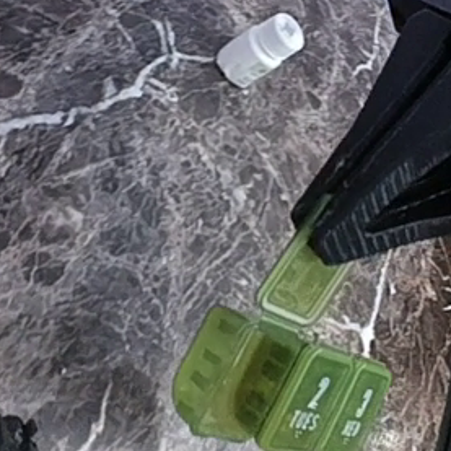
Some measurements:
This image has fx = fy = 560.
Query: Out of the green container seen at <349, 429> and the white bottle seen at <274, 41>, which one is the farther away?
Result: The white bottle.
